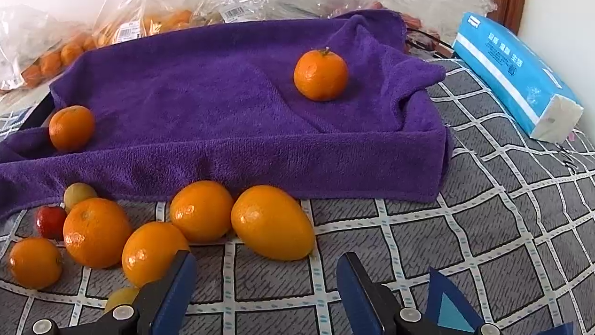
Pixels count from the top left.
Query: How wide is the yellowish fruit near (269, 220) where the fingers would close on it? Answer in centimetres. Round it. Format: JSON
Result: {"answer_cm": 4}
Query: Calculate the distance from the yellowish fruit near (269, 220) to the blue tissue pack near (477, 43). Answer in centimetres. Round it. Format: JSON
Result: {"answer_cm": 29}
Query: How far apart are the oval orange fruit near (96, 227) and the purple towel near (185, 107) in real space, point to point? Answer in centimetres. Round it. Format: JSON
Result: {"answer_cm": 13}
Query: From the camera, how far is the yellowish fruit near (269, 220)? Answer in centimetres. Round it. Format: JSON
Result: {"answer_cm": 13}
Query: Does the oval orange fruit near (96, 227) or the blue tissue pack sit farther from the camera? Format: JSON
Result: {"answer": "blue tissue pack"}
